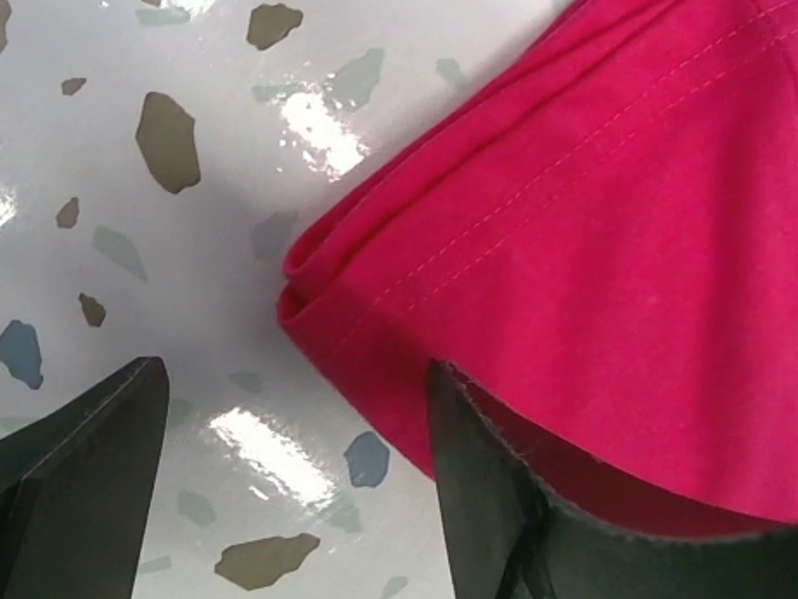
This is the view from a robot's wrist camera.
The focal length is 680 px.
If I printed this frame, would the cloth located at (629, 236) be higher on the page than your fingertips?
Yes.
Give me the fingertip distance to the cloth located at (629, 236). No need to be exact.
3 in.
